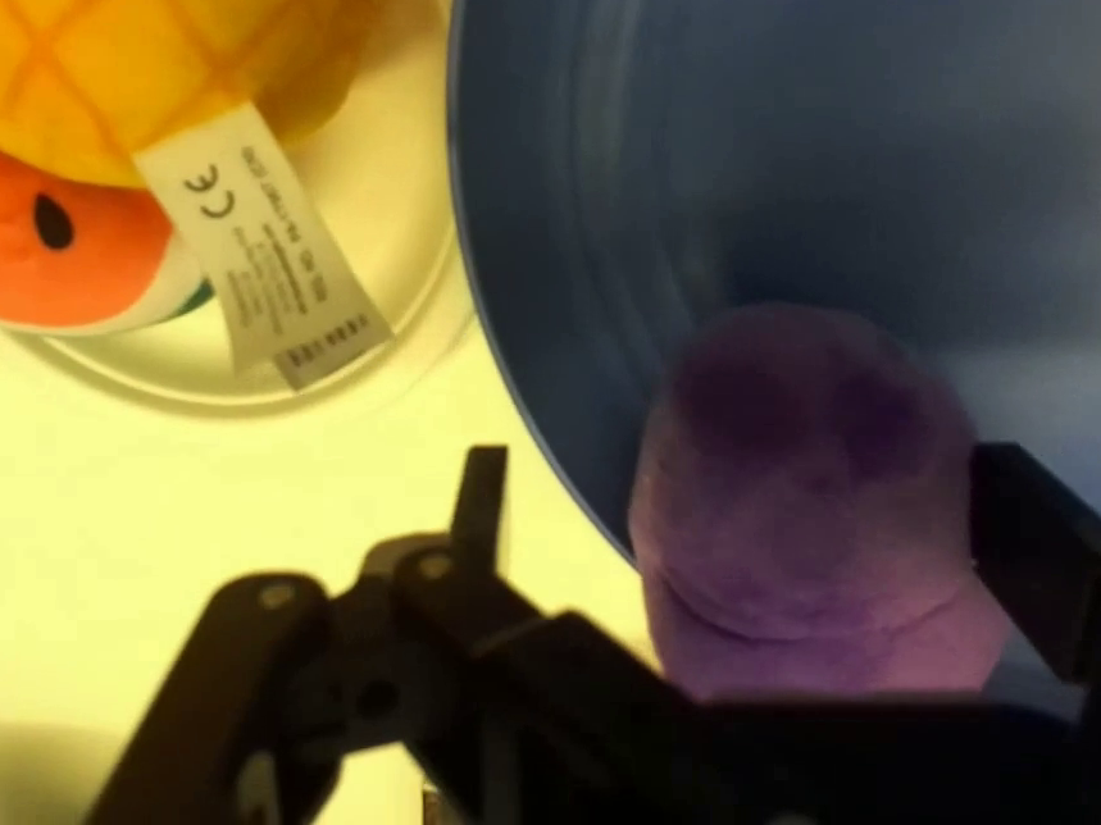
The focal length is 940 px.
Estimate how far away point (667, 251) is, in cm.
20.1
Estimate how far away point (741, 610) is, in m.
0.149
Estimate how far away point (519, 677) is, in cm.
9.1
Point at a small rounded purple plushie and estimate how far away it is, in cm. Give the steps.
Pixel: (819, 596)
Edges: (630, 505), (968, 494)
Apparent size = sqrt((968 - 630)**2 + (505 - 494)**2) = 338 px
Actual size ~ 5.5 cm
Depth = focal length * actual size / apparent size = 940 * 5.5 / 338 = 15.3 cm
